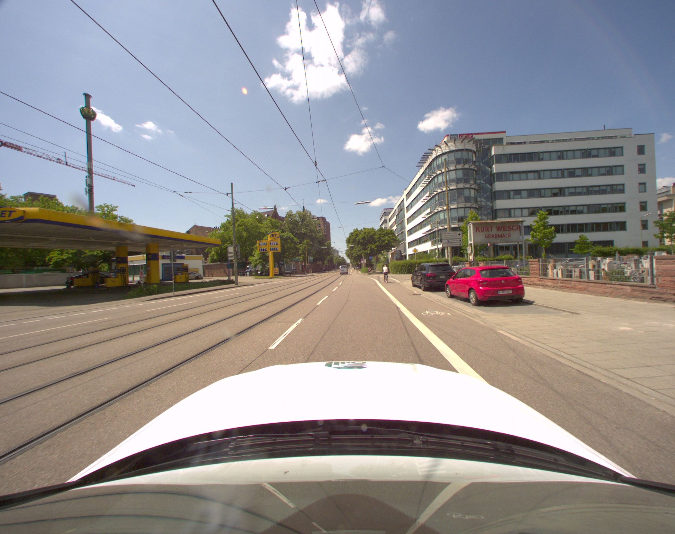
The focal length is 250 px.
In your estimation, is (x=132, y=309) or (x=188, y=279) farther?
(x=188, y=279)

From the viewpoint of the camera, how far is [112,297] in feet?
59.5

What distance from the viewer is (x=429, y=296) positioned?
12647 millimetres

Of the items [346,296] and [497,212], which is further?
[497,212]

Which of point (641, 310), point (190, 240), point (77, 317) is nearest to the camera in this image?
point (641, 310)

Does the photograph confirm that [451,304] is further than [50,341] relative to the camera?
Yes

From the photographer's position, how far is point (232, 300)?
42.8 ft

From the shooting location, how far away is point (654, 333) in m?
4.83

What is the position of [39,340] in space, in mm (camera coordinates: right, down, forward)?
(-7465, 1828, 6228)

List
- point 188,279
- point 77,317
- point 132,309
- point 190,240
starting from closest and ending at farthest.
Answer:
1. point 77,317
2. point 132,309
3. point 190,240
4. point 188,279

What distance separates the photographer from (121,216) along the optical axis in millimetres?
56073

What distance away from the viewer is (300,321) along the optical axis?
23.5ft

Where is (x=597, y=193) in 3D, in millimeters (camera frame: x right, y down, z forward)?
(42581, -11806, 42189)

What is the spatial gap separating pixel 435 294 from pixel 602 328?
8.12m

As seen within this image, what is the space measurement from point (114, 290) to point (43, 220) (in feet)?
32.1

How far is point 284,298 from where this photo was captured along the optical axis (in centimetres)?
1323

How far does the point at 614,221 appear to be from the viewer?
41962 mm

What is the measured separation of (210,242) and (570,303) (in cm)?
3259

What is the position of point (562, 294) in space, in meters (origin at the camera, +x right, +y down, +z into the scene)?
(8.60, 1.12, 9.87)

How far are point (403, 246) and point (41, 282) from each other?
2801 inches

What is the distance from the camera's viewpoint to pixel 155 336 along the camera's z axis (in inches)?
240

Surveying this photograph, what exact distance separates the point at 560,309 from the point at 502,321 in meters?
2.56

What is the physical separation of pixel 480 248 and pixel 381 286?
25.6 m
